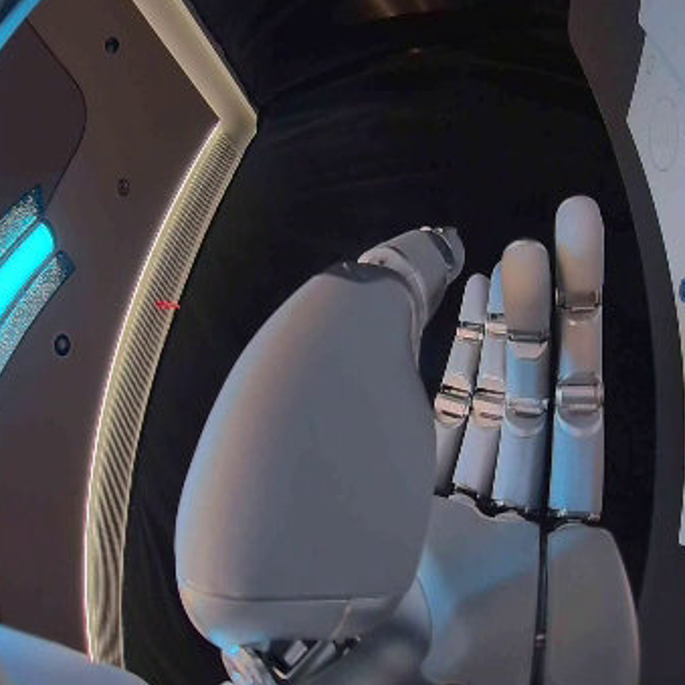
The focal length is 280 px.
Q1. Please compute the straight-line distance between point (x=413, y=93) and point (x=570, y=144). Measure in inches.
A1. 24.5 in.

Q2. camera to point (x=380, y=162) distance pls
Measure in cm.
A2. 86.7 cm.

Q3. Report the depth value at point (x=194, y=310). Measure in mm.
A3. 1284 mm.

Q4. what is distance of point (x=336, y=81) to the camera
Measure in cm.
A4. 121.3 cm.

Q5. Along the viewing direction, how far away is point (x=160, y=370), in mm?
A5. 1338 mm.

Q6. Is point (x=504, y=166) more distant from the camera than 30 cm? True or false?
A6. True.

